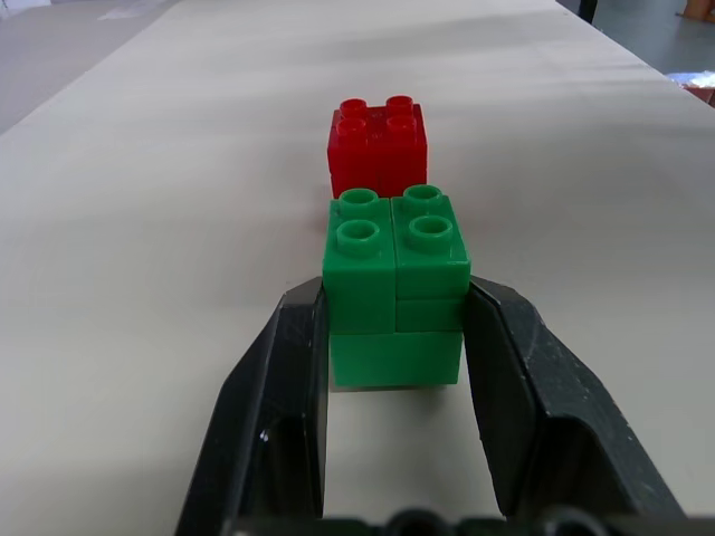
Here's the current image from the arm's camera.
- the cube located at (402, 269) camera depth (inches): 4
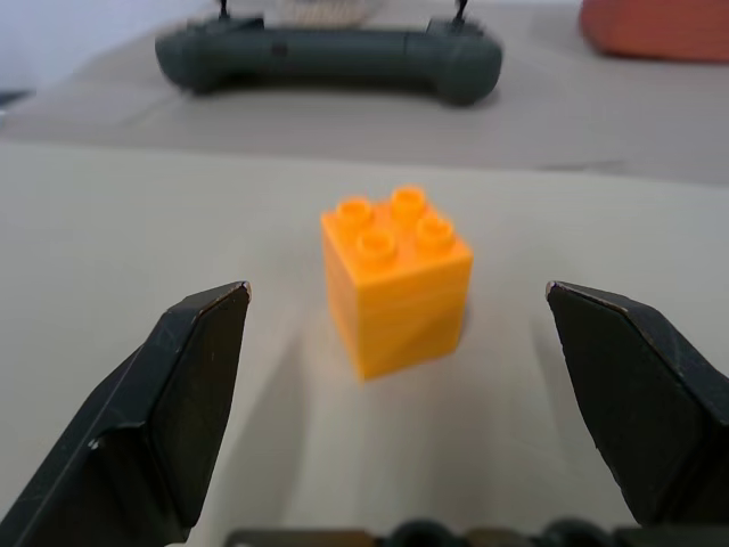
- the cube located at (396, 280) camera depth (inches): 4
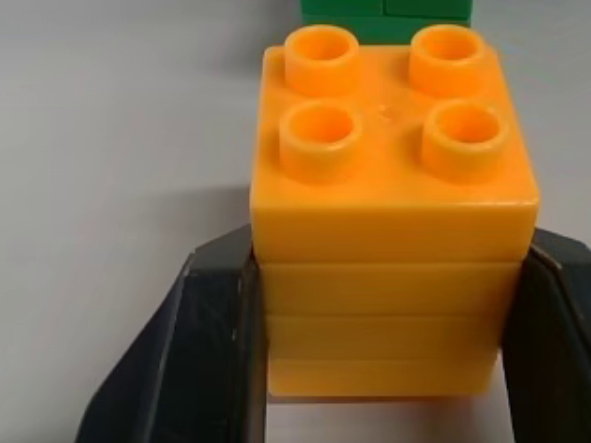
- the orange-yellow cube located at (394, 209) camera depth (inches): 3
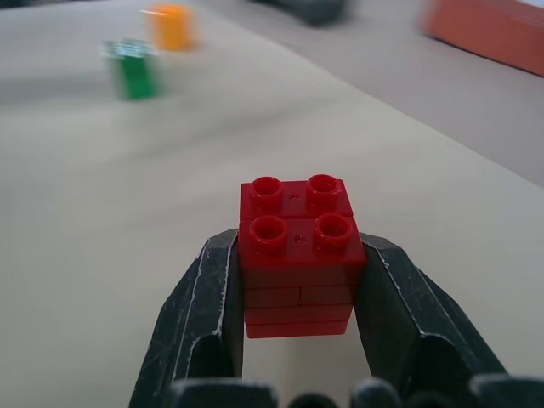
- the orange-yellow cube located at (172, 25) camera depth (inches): 14
